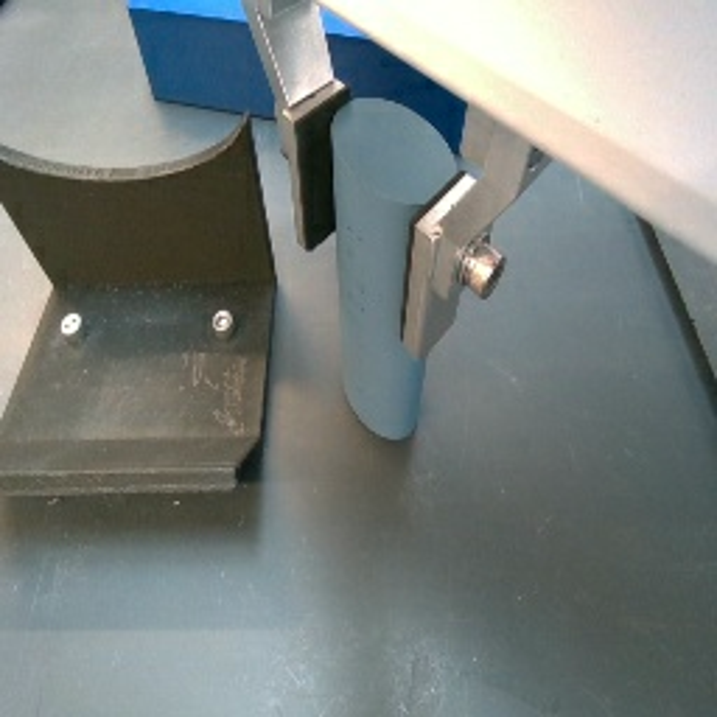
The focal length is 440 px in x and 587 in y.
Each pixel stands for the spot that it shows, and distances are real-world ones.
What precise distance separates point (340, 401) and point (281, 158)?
0.147 m

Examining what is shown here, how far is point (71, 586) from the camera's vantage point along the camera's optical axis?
0.558ft

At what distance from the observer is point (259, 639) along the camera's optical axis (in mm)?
161

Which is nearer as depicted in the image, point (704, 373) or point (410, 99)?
point (704, 373)

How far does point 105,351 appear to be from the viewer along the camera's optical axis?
0.211 metres

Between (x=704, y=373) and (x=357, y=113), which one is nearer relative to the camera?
(x=357, y=113)

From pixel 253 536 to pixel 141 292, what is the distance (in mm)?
118

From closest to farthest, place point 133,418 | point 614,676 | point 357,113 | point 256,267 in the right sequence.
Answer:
point 357,113
point 614,676
point 133,418
point 256,267

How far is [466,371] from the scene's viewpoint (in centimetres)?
21.1

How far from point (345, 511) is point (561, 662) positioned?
0.089 m

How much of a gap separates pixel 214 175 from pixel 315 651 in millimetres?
151

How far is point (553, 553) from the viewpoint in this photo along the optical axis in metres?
0.172

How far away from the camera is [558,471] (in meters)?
0.187

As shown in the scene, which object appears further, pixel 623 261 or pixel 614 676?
pixel 623 261

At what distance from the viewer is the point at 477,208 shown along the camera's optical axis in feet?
0.342

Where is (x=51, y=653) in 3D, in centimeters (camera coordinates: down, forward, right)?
(8.2, 16.0, -11.0)

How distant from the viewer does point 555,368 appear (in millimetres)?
210

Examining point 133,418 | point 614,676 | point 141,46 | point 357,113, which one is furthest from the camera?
point 141,46

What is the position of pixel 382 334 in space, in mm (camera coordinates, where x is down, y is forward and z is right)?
(-6, 149, 11)

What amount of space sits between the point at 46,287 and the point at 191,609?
0.547 feet

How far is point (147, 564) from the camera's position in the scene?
0.569 ft

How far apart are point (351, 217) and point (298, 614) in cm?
11.2

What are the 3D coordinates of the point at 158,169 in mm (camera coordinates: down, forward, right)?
(-62, 191, -84)
